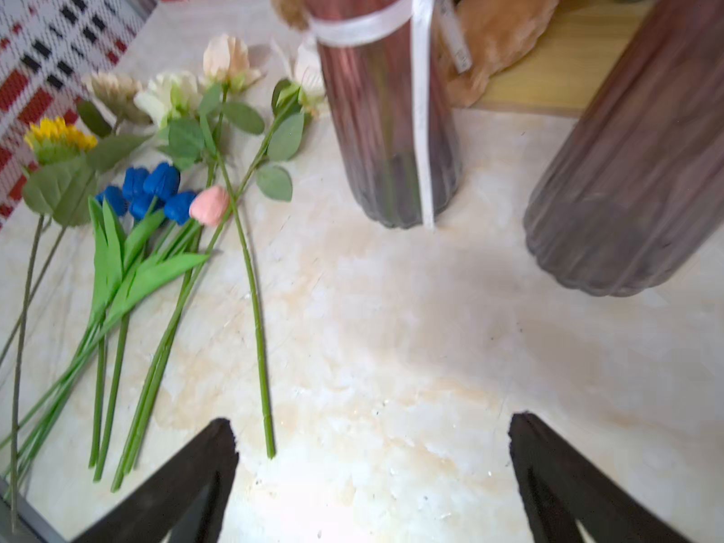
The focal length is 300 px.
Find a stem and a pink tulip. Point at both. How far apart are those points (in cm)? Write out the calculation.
Stem: at (124, 321), depth: about 34.3 cm
Pink tulip: at (209, 206), depth: about 33.6 cm
Offset across the image: about 15.6 cm
Depth offset = 34.3 - 33.6 = 0.7 cm
Straight-line distance = sqrt(offset across the image^2 + depth offset^2) = sqrt(15.6^2 + 0.7^2) = 15.6 cm
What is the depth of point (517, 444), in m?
0.092
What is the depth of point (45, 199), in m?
0.399
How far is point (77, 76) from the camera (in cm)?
57.8
